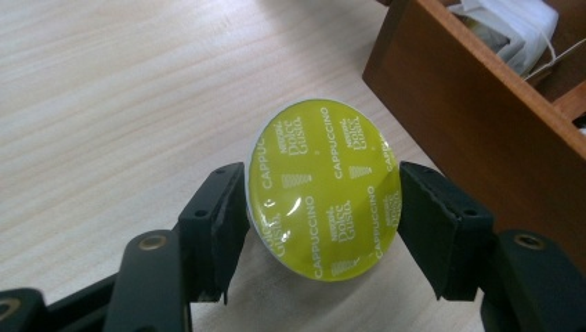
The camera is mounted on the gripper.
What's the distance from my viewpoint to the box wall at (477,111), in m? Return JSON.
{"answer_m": 0.103}
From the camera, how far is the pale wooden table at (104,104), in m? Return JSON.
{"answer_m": 0.133}
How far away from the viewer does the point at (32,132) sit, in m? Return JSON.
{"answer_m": 0.125}
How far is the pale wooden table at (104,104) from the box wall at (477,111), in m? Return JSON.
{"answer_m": 0.151}
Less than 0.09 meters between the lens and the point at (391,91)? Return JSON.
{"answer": false}
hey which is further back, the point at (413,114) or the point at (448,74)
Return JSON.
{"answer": "point at (413,114)"}
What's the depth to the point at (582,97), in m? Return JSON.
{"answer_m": 0.089}
